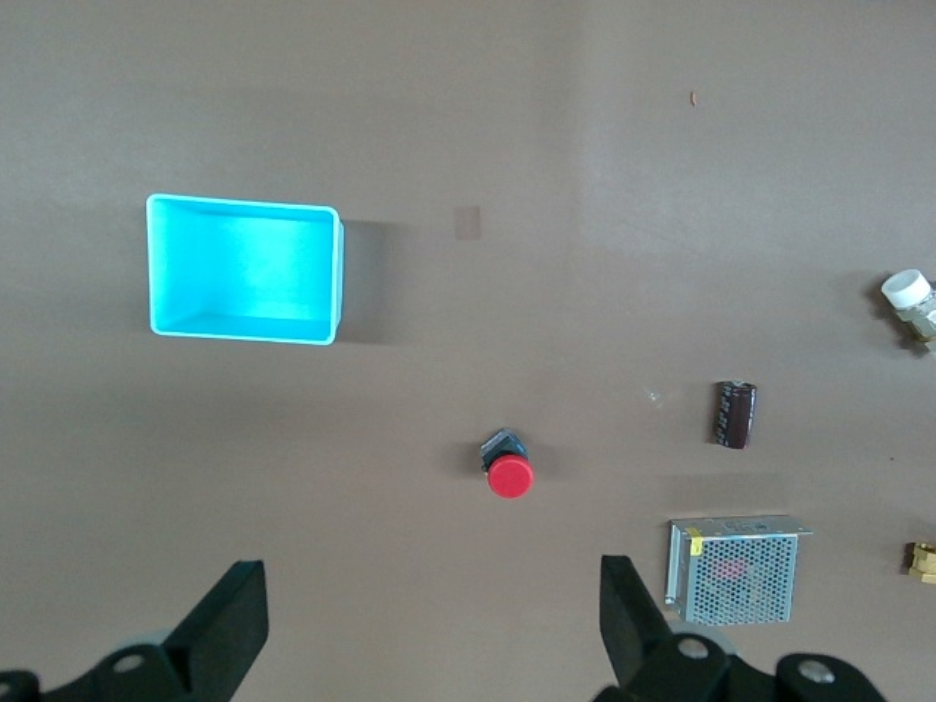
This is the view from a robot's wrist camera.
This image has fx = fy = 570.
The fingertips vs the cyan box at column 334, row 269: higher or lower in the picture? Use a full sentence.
The fingertips are lower in the picture.
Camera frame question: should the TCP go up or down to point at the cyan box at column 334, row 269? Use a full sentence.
Per the wrist feed, pointing the jaws at the cyan box needs a move up.
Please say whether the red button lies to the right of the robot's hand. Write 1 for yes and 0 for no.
1
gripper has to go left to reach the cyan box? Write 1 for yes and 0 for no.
1
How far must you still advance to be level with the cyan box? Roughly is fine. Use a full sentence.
The approach-axis offset between the TCP and the cyan box is 306 millimeters.
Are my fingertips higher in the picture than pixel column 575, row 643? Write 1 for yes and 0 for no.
1.
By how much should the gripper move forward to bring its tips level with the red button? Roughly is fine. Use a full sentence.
The red button lies ahead of the gripper tips, along the gripper axis, by 316 millimeters.
